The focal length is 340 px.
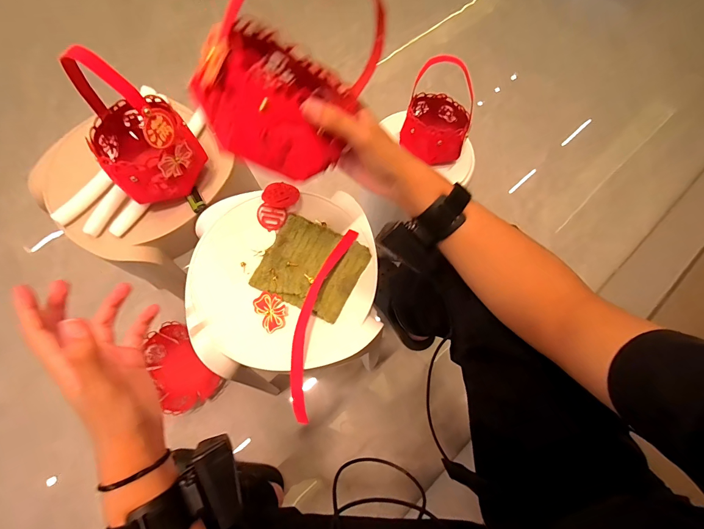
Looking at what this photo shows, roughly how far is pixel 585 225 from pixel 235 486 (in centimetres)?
110.2

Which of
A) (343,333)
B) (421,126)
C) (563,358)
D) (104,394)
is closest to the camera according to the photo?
(104,394)

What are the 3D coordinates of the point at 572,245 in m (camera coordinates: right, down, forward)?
(0.675, -0.059, 1.038)

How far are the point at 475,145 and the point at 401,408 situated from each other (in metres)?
0.867

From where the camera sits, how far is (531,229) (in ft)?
3.495

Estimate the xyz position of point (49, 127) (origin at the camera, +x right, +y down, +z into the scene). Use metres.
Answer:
(-0.946, -0.429, 1.062)

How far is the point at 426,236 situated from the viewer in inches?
13.97

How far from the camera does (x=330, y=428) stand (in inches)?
31.26

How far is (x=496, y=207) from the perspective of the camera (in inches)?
45.34

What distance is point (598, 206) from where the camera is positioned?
975mm

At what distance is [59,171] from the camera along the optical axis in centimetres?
50.0

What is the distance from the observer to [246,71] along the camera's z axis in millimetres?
255

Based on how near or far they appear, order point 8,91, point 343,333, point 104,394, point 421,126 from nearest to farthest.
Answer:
point 104,394, point 343,333, point 421,126, point 8,91

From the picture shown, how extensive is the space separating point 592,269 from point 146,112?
1.187 meters

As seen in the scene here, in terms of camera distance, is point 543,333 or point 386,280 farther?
point 386,280

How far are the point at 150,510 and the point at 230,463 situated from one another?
0.215 feet

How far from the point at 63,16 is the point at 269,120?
1.557m

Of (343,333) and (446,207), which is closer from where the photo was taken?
(446,207)

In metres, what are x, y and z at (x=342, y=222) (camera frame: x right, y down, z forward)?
(-0.013, -0.059, 0.482)

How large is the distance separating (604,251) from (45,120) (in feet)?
5.793

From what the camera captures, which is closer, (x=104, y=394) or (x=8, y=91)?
(x=104, y=394)

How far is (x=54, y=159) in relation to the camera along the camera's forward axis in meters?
0.502

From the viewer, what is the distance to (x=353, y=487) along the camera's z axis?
2.466 feet
